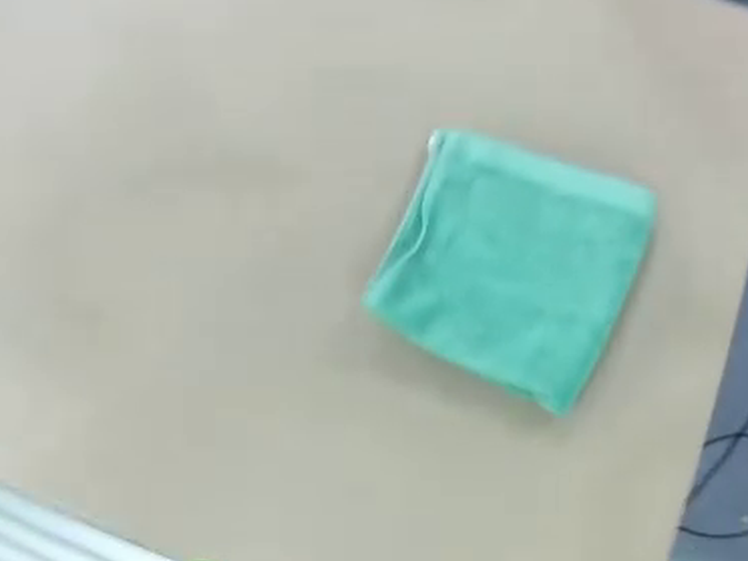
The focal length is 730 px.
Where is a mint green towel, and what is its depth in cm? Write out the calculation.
Position in the image: (505, 274)
Edges: (405, 215), (619, 309)
Apparent size = sqrt((619 - 405)^2 + (309 - 215)^2) = 234 px
Actual size ≈ 17.3 cm
Distance from the camera = focal length * actual size / apparent size = 730 * 17.3 / 234 = 54.0 cm
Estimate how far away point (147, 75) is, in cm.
59.5
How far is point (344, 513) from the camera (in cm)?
54.4
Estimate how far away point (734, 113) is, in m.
0.55
